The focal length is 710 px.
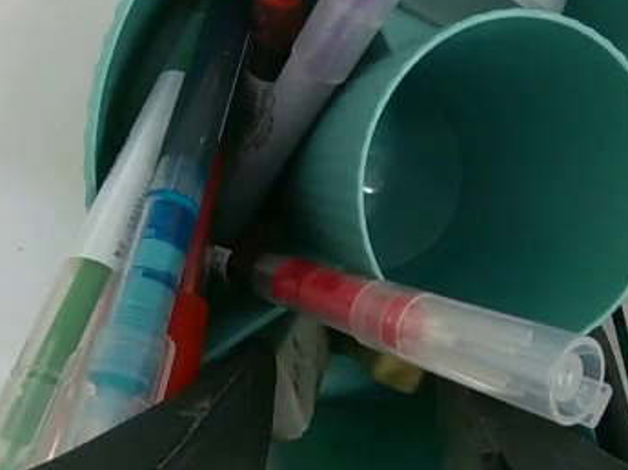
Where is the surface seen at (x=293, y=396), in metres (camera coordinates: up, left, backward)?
(-0.036, 0.004, -0.158)

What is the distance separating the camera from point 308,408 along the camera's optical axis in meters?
0.163

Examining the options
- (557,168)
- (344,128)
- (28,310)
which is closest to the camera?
(344,128)

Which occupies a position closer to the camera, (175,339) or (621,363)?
(175,339)

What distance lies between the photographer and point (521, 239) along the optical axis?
16.7cm

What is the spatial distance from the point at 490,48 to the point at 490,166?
1.78 inches

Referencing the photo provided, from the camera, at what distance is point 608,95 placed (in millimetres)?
134

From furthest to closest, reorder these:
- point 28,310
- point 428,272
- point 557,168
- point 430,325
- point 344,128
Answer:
point 28,310
point 428,272
point 557,168
point 344,128
point 430,325

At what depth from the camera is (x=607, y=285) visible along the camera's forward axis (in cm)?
13.5

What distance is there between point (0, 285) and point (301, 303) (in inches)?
5.19

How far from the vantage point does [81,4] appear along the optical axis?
0.217 metres

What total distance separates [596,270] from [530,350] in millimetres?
59

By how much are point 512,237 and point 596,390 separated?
0.282 ft

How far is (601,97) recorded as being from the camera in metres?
0.136

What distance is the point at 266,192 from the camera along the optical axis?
0.505 feet

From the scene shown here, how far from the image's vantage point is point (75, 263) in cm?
11.9

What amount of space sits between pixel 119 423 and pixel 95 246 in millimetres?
33

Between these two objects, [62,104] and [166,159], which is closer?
[166,159]

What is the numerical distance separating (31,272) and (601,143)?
0.167 m

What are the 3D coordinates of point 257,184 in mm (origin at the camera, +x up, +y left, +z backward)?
(10, 12, -151)

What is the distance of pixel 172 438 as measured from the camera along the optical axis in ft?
0.304

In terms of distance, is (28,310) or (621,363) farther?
(28,310)

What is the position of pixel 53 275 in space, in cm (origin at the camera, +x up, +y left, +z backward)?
(-1.3, 7.9, -22.4)
